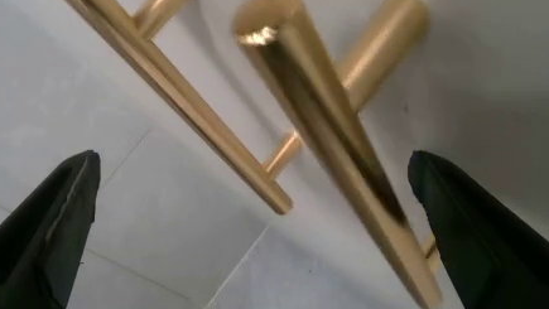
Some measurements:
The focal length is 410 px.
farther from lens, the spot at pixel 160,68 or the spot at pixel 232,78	The spot at pixel 232,78
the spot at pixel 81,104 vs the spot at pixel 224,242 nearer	The spot at pixel 81,104
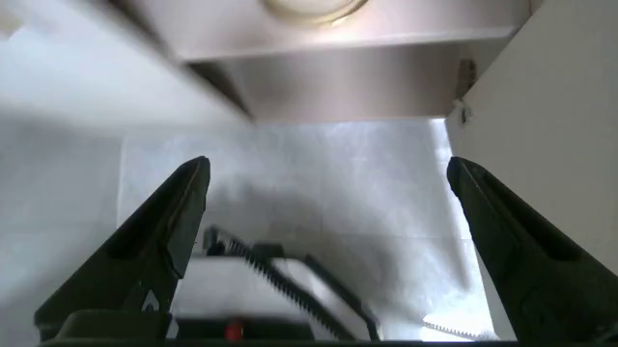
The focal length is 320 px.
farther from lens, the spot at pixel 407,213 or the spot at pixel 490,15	The spot at pixel 407,213
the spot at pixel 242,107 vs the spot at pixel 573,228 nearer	The spot at pixel 573,228
